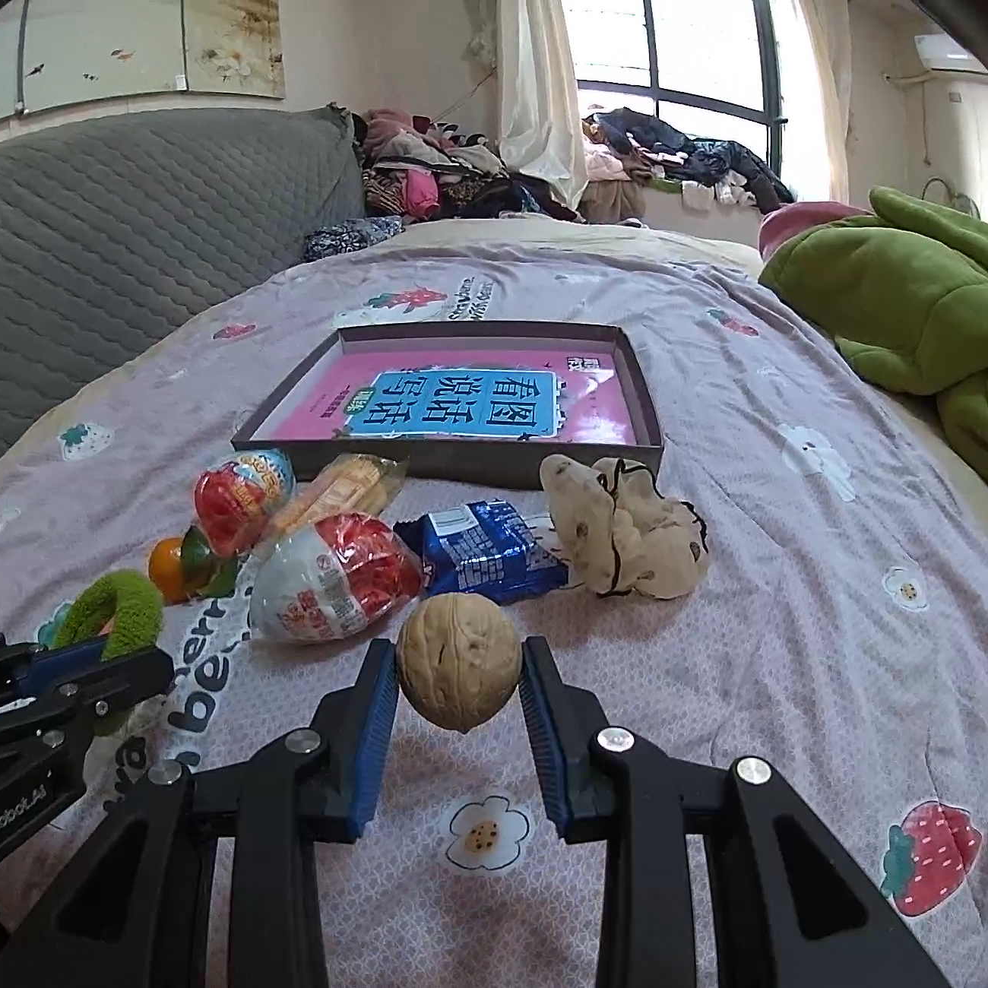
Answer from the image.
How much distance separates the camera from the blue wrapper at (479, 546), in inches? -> Somewhere near 8.4 in.
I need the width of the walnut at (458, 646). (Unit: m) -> Looks like 0.030 m.
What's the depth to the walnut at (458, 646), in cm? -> About 10.7 cm.
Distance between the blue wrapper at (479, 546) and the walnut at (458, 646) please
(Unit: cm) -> Straight line: 10.8 cm.
